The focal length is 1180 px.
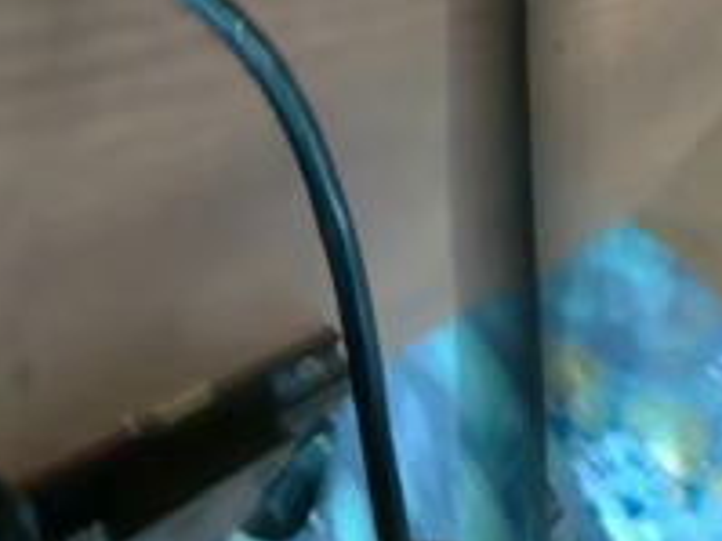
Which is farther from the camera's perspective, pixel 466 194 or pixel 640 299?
pixel 640 299

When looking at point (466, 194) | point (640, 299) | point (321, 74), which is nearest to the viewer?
point (321, 74)

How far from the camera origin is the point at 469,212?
0.43 meters

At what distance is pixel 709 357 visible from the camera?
0.77 metres

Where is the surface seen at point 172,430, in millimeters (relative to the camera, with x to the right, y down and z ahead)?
(-51, 44, 341)

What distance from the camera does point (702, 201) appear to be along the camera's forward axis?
2.449 ft

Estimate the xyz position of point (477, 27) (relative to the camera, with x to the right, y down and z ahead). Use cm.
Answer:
(3.1, -6.4, 30.5)

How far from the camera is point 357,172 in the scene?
1.037ft

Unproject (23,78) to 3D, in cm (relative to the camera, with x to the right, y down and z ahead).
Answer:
(-5.1, -3.0, 18.7)

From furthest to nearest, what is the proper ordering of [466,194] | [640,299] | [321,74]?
[640,299] → [466,194] → [321,74]

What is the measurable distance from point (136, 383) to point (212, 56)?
11.5 centimetres

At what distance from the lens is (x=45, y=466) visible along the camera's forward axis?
1.013 feet

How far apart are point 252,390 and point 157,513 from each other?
0.06 metres

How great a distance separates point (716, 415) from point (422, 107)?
53.4cm

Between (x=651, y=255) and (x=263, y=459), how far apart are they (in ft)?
1.58

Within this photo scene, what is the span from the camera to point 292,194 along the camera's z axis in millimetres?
298

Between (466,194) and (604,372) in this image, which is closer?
(466,194)

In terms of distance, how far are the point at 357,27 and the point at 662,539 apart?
0.66 m

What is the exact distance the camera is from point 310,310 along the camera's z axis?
1.221ft

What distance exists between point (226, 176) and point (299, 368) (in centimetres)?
13.2

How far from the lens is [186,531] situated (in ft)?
1.10

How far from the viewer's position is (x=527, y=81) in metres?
0.37
